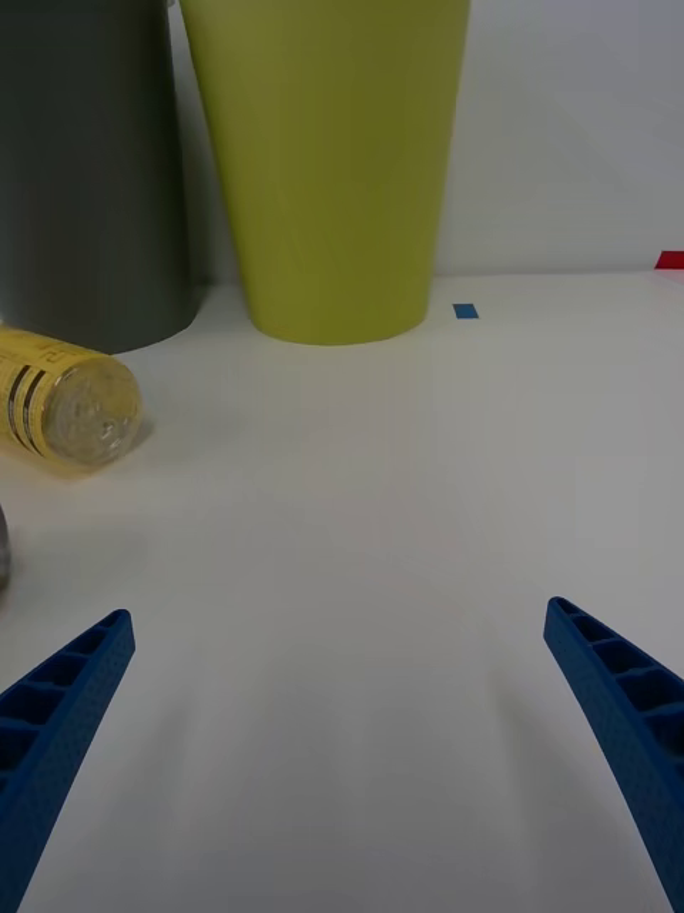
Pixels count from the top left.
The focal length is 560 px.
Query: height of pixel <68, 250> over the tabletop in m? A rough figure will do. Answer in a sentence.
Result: Measured up from the tabletop, pixel <68, 250> is at 0.08 m.
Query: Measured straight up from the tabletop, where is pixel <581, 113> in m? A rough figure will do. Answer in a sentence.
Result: Measured up from the tabletop, pixel <581, 113> is at 0.14 m.
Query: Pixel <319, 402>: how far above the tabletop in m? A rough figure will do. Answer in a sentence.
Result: Measured up from the tabletop, pixel <319, 402> is at 0.00 m.
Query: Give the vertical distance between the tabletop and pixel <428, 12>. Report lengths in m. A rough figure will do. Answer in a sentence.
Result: Pixel <428, 12> is 0.21 m above the tabletop.
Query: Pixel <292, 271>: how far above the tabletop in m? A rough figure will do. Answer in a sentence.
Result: Relative to the tabletop, the height of pixel <292, 271> is 0.06 m.
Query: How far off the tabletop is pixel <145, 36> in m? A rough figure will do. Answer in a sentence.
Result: Measured up from the tabletop, pixel <145, 36> is at 0.20 m.
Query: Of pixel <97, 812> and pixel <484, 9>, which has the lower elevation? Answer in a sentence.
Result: The one that's lower is pixel <97, 812>.
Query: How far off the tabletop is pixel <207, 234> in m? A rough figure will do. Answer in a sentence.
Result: Relative to the tabletop, the height of pixel <207, 234> is 0.05 m.
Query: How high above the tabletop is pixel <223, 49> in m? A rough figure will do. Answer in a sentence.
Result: Relative to the tabletop, the height of pixel <223, 49> is 0.19 m.
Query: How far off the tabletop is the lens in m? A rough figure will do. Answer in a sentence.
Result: The camera is 0.18 m above the tabletop.
